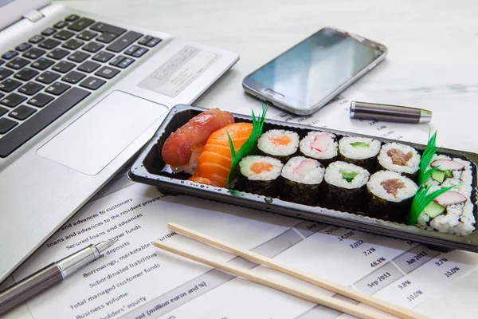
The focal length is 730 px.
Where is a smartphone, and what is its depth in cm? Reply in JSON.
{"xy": [314, 70], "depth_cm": 63.8}
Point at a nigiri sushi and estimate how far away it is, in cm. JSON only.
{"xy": [193, 139], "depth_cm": 54.2}
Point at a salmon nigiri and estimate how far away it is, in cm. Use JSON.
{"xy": [220, 154], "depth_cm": 53.3}
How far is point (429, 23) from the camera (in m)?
0.723
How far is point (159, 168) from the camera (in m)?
0.555
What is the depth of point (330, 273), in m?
0.487
